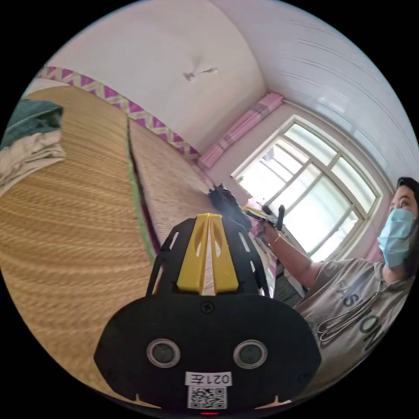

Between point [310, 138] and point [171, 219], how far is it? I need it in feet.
9.5 ft

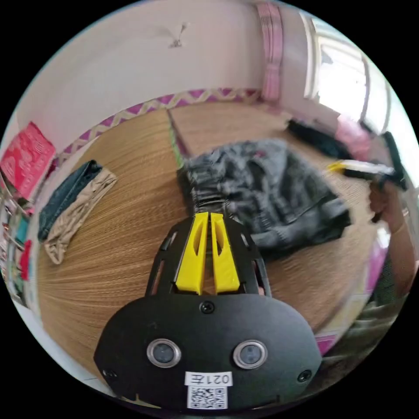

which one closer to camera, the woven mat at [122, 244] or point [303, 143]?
the woven mat at [122, 244]

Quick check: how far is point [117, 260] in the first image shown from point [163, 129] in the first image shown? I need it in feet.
7.2 ft

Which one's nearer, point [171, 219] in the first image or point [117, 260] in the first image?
point [117, 260] in the first image

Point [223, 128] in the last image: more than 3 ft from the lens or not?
no

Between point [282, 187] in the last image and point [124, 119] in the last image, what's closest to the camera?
point [282, 187] in the last image

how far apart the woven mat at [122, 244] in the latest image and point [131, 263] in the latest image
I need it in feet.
0.2 ft

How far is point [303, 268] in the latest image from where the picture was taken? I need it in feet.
0.7 ft

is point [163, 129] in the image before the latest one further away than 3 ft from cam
yes

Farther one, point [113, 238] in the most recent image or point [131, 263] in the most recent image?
point [113, 238] in the most recent image

